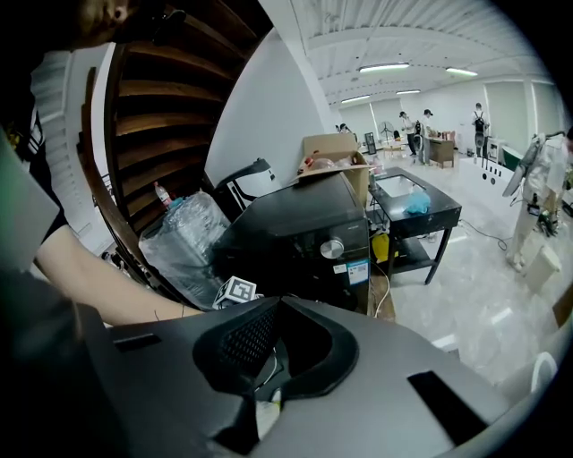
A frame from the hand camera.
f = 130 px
Q1. camera to the point at 377,193 distance pls
Tell me briefly.
A1. Close to 919 millimeters.

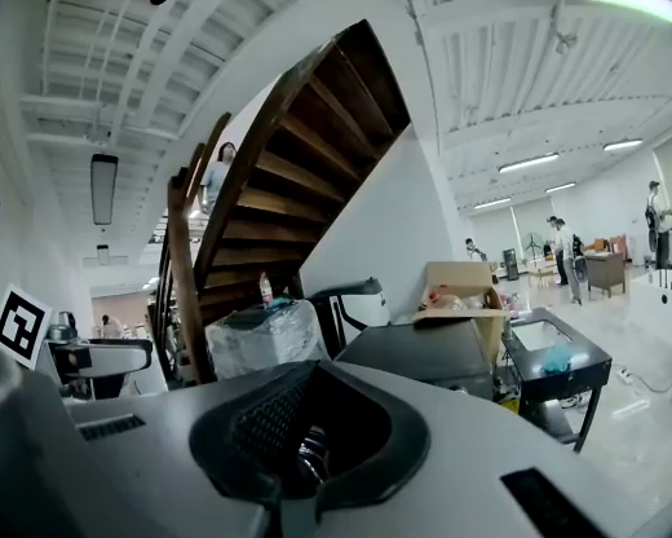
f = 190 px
Q2. camera to the point at 278,236 distance pls
Tell me briefly.
A2. Close to 1677 millimeters.

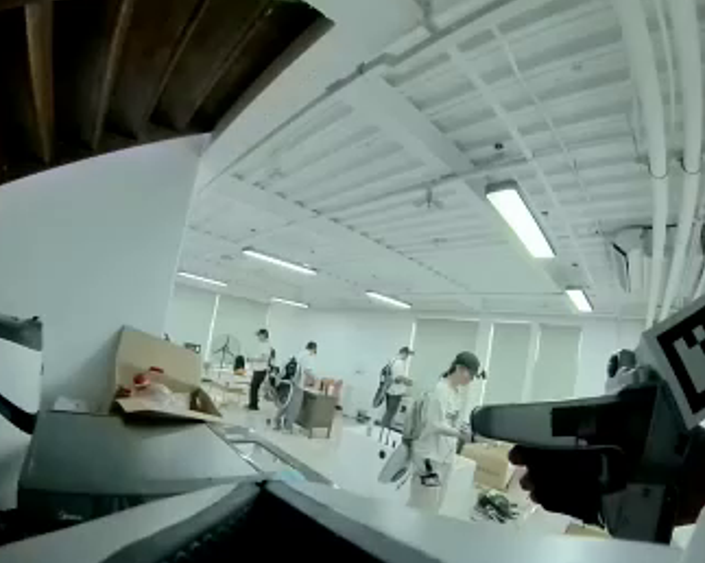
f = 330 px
Q3. camera to the point at 156,321 distance pls
Tell me briefly.
A3. Close to 1762 millimeters.

